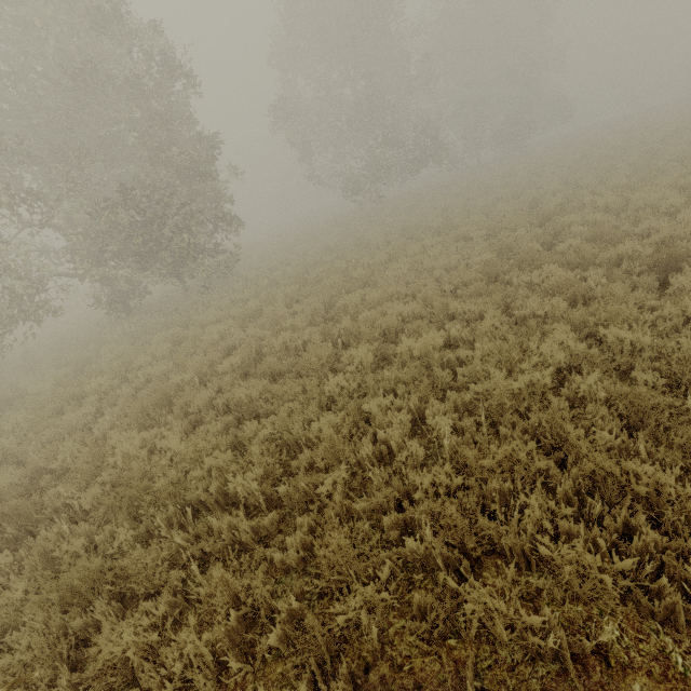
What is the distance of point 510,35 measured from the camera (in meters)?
32.2

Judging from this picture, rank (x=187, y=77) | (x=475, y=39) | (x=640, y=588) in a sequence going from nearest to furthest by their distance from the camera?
(x=640, y=588) < (x=187, y=77) < (x=475, y=39)

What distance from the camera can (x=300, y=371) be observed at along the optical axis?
7504mm

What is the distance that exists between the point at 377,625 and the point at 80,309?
34870 millimetres

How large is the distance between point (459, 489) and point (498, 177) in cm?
2703

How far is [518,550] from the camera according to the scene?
2996 millimetres

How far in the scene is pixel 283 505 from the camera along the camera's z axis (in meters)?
4.54

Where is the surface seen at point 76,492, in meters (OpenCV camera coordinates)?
(-4.40, 2.41, 5.64)

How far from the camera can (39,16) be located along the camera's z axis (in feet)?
43.2

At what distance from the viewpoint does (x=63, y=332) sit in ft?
67.9

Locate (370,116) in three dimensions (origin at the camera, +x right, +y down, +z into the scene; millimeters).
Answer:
(1876, -16965, 25547)

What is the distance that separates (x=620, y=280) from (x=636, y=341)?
2817 millimetres

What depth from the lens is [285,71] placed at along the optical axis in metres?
28.5

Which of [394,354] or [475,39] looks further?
[475,39]

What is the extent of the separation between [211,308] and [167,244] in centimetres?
360

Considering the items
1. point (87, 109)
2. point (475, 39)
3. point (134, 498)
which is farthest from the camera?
point (475, 39)

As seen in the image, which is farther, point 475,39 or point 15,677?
point 475,39

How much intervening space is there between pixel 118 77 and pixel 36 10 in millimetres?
2981

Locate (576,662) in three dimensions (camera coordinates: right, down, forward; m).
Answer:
(1.65, 2.27, 2.48)

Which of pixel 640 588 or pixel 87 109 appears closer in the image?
pixel 640 588

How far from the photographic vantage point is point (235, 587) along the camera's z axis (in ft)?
11.3

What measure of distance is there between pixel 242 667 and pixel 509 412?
3745mm

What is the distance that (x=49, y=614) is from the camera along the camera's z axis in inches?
148
